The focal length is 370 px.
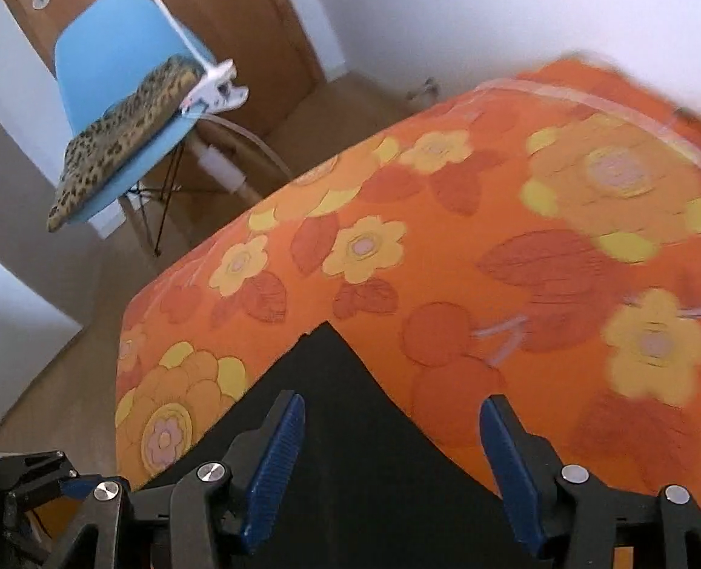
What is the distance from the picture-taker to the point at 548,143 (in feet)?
0.857

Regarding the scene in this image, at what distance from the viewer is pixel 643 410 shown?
5.10 inches

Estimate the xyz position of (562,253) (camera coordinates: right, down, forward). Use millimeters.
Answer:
(127, -21, 198)

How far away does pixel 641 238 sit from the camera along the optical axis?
17.9cm

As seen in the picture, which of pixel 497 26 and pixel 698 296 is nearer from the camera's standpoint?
pixel 698 296

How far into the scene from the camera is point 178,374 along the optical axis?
270mm

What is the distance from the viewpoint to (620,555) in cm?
9.9

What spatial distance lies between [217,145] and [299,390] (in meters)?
0.753

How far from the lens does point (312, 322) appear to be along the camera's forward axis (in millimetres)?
243

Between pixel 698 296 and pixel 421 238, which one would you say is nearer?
pixel 698 296

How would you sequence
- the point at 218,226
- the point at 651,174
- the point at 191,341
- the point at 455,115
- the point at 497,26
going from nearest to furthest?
1. the point at 651,174
2. the point at 191,341
3. the point at 455,115
4. the point at 497,26
5. the point at 218,226

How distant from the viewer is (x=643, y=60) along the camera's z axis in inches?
9.80

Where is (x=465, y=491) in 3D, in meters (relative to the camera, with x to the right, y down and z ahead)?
(0.051, 0.095, 0.146)

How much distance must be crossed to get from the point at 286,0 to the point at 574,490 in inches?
64.69

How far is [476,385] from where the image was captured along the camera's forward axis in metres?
0.176

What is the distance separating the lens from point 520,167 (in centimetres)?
25.5

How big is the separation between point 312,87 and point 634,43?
144.5 centimetres

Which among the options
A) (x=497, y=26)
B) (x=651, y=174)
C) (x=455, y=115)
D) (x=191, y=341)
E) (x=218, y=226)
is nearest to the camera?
(x=651, y=174)

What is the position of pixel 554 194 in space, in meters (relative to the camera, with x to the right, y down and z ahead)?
(0.140, -0.066, 0.227)

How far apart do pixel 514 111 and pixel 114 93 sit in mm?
903

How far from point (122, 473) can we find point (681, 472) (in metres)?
0.374

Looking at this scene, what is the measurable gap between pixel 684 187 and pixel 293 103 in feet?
5.044

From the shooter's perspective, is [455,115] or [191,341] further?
[455,115]
